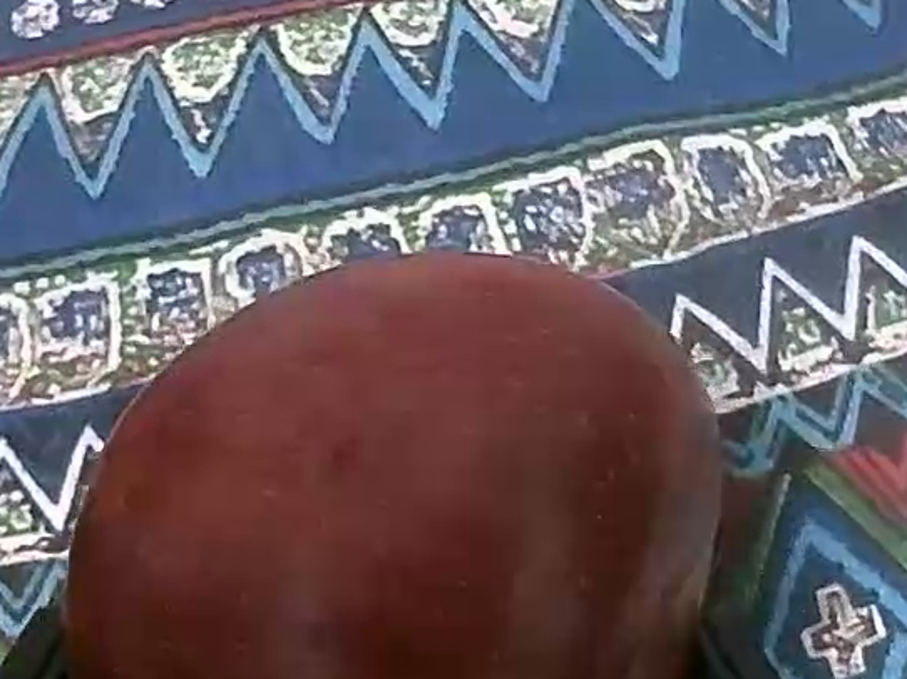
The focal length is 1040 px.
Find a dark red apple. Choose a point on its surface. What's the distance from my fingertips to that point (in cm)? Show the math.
Where the fingertips would meet: at (395, 654), depth ≈ 12.9 cm
Dark red apple: at (389, 574), depth ≈ 8.4 cm
Forward = object depth - fingertip depth = 8.4 - 12.9 = -4.5 cm
Right of the fingertips ≈ -0.1 cm
Down from the fingertips ≈ -2.0 cm
Distance = sqrt(forward^2 + right^2 + down^2) = sqrt((-4.5)^2 + (-0.1)^2 + (-2.0)^2) = 4.9 cm
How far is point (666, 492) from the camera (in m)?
0.096
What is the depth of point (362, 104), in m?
0.202
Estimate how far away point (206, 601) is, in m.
0.088
